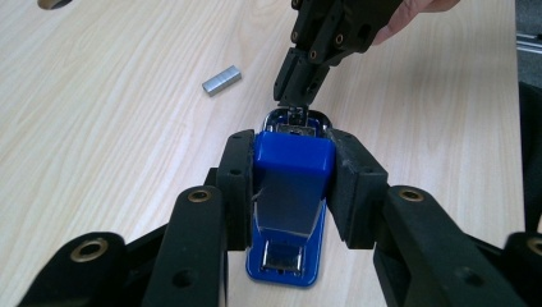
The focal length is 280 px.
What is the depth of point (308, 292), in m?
0.184
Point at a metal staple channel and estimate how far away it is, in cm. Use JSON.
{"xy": [228, 77], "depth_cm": 25.8}
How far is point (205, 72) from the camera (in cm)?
27.3
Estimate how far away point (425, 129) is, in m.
0.230
